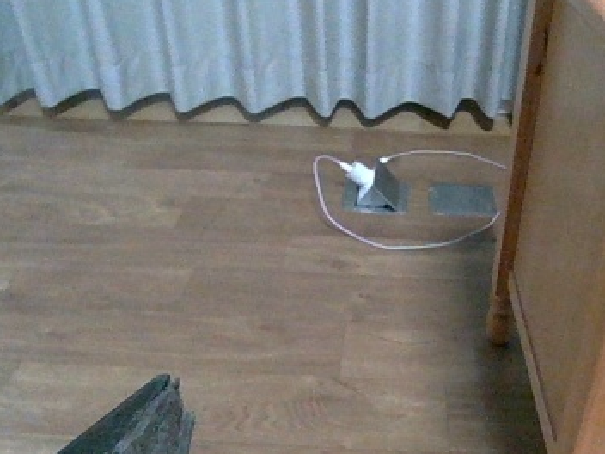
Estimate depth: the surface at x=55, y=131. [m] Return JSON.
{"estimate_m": 1.531}
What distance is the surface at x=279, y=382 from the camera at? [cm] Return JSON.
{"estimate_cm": 87.0}
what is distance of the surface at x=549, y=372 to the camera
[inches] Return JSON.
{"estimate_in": 23.6}
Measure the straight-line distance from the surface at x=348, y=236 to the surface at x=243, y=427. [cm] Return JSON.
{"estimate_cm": 43.3}
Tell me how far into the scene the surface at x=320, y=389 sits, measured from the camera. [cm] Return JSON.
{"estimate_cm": 85.7}
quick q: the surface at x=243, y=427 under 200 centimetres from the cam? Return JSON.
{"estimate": true}
